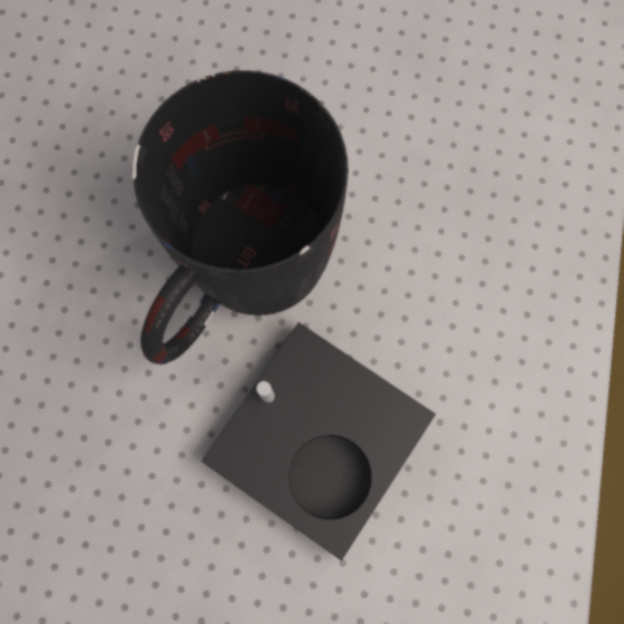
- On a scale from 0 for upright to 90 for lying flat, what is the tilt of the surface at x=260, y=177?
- 6°.
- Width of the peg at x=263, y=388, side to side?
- 0.6 cm.
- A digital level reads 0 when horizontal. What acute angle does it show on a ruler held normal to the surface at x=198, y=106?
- 1°.
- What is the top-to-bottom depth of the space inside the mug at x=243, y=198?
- 11.2 cm.
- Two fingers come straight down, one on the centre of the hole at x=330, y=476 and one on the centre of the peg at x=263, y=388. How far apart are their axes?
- 5.1 cm.
